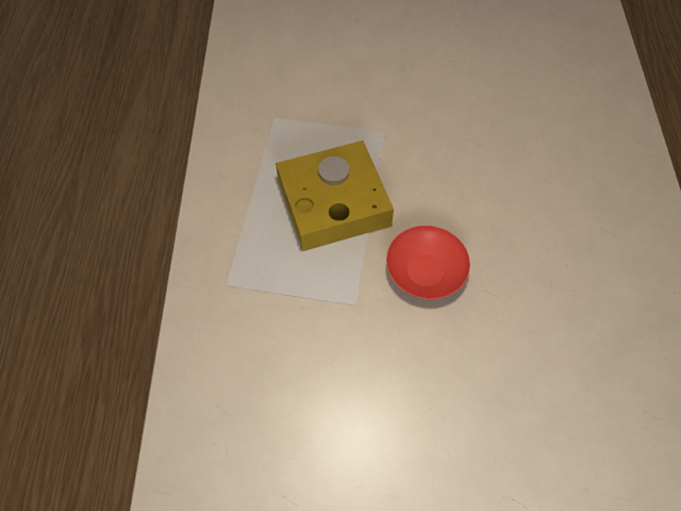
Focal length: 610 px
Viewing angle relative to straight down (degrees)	29 deg
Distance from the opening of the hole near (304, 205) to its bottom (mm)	7 mm
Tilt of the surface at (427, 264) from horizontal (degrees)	0 deg
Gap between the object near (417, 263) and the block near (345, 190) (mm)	34 mm
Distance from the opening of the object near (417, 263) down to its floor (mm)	33 mm
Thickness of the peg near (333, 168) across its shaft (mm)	53 mm
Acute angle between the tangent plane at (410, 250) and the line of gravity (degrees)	57 deg
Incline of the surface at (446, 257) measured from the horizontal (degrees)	33 deg
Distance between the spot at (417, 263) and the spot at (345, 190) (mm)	176 mm
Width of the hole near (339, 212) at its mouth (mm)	35 mm
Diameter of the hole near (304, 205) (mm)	31 mm
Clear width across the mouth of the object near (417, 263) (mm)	134 mm
